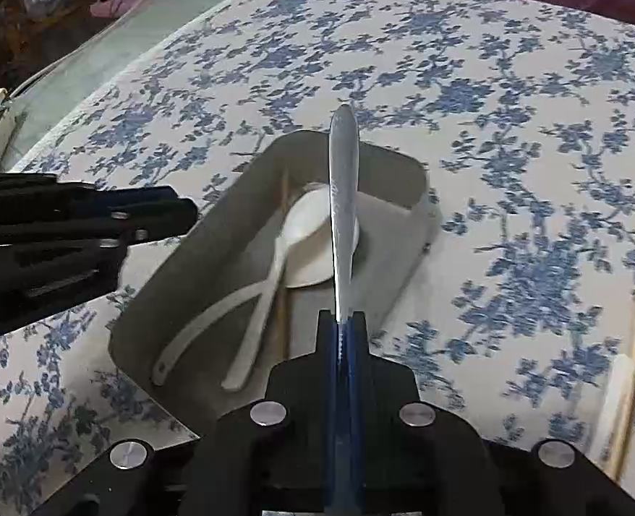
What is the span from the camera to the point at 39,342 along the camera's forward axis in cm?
32.0

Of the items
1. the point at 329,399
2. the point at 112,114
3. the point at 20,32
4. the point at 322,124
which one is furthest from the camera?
the point at 20,32

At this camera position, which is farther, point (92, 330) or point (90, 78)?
point (90, 78)

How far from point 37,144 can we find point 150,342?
16.89 inches

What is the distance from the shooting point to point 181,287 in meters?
0.29

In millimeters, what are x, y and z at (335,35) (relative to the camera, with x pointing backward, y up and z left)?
(-507, 277, -20)

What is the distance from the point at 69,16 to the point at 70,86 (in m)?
1.24

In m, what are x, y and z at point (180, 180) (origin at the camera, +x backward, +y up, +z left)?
(-0.399, 0.071, 0.129)

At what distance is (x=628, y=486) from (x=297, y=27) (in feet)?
1.99

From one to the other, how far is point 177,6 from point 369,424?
849 millimetres

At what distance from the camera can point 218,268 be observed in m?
0.31

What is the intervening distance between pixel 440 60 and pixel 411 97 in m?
0.08

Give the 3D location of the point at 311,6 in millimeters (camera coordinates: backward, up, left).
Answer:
(-579, 366, 13)

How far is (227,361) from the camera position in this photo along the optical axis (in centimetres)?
27.8

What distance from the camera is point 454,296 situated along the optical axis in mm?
274

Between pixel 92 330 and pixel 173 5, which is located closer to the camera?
pixel 92 330

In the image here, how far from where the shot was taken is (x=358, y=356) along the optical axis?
0.11 meters

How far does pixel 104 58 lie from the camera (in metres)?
0.66

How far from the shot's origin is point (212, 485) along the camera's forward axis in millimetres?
65

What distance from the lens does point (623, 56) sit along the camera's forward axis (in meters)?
0.38

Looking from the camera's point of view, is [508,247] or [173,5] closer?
[508,247]

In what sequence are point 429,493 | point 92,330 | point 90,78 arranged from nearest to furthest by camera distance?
1. point 429,493
2. point 92,330
3. point 90,78

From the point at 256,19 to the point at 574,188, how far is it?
1.675 feet
